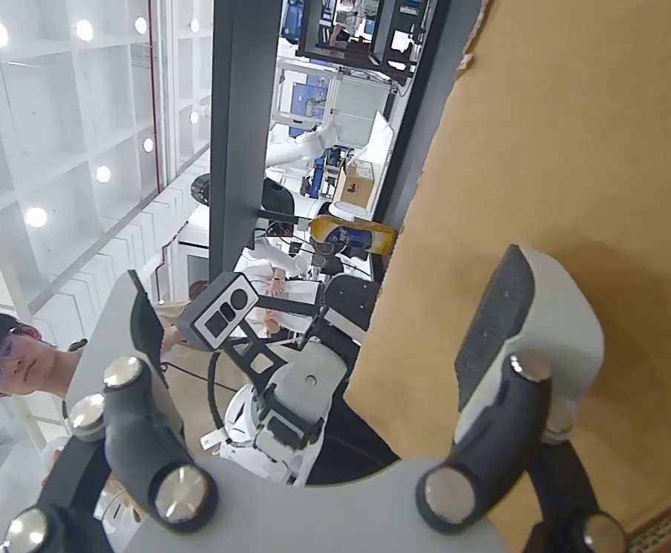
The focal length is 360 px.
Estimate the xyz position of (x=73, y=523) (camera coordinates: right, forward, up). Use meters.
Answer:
(-0.048, 0.068, -0.046)

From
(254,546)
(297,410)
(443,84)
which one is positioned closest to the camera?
(254,546)

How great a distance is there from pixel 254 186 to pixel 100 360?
70.1 cm

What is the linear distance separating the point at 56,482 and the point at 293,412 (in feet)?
0.77

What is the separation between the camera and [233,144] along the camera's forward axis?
52.7cm

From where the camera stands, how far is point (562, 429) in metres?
0.08

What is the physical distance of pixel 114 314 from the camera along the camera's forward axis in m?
0.09

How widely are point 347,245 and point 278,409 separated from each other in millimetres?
476

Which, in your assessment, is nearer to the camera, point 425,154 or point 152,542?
point 152,542

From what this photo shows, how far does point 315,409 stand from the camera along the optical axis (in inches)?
11.50

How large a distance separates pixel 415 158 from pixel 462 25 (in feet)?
0.77

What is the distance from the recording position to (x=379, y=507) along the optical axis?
63 millimetres

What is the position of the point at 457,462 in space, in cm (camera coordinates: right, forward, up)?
(2.1, 6.6, -3.3)

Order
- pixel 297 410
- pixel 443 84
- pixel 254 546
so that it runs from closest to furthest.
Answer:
1. pixel 254 546
2. pixel 297 410
3. pixel 443 84

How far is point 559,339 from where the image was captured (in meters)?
0.07

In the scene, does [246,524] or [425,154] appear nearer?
[246,524]

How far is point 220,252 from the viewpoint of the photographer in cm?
60.8

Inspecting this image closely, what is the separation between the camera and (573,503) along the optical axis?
7.4 cm

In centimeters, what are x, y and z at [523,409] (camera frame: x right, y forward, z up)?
(3.4, 6.8, -2.5)

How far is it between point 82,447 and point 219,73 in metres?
0.49

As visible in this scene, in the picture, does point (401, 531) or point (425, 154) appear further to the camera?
point (425, 154)

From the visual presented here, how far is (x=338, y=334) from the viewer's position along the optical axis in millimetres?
294
